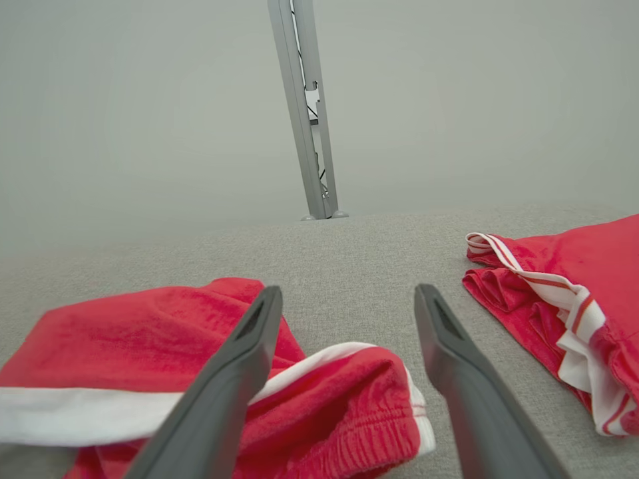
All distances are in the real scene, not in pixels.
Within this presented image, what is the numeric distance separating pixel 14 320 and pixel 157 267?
0.13 meters

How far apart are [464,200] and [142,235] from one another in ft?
2.40

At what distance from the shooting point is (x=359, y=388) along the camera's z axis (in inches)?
5.04

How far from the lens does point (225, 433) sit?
6.5 cm

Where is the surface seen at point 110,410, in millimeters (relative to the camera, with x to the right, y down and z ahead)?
(-89, 73, 142)

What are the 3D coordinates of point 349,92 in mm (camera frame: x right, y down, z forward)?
(56, -271, 597)

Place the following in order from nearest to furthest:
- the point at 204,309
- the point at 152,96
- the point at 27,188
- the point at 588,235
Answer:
the point at 204,309 → the point at 588,235 → the point at 152,96 → the point at 27,188

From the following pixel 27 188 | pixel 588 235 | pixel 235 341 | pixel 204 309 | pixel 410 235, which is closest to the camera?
pixel 235 341

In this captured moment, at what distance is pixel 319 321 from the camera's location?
253mm

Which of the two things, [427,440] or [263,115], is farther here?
[263,115]

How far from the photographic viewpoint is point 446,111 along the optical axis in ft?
1.94

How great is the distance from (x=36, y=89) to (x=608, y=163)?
1119 mm

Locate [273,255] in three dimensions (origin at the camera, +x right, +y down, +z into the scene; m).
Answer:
(-0.049, 0.018, 0.355)

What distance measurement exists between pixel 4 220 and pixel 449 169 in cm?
100.4

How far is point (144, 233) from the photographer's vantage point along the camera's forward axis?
2.541 feet

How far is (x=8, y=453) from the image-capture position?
199 millimetres

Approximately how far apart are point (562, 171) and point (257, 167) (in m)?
0.63

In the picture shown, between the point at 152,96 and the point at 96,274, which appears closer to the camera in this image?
the point at 96,274

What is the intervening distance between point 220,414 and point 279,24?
0.63 metres

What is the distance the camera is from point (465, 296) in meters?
0.25

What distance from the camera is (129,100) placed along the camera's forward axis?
2.070 ft

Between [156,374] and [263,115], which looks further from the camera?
[263,115]

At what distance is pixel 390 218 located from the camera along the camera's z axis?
1.315ft
